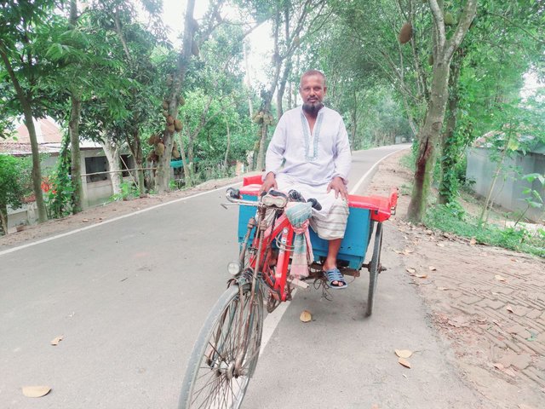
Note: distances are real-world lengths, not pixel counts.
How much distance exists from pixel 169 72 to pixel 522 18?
8.49 m

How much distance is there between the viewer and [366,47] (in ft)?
57.9

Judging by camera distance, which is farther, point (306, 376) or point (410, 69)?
point (410, 69)

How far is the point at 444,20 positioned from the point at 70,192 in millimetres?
9442

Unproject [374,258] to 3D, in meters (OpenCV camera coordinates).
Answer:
(0.96, 0.51, 3.54)

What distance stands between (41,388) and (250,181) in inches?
93.0

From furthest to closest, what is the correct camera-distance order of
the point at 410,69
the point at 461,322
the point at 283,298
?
1. the point at 410,69
2. the point at 461,322
3. the point at 283,298

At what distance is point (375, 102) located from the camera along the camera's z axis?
35250mm

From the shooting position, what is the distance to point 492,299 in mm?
4172

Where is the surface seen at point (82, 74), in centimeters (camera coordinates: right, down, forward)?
(-357, -243, 704)

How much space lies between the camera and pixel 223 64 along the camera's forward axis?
18.2 meters

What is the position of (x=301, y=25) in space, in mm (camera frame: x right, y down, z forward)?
(1205, -7534, 15867)

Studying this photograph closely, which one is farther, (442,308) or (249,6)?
(249,6)

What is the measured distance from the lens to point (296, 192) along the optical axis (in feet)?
8.84

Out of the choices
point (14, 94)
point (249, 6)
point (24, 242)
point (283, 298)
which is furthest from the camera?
point (249, 6)

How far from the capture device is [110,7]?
9117mm

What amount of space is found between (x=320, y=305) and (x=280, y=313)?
0.47 metres

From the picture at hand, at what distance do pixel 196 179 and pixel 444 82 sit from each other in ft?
65.8

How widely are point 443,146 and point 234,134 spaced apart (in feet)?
59.6

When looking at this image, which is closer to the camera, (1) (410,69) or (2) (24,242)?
(2) (24,242)

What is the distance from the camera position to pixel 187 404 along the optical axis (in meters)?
1.85

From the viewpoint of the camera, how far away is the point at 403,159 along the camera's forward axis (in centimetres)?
2950

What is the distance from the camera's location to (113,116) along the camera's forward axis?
956 cm
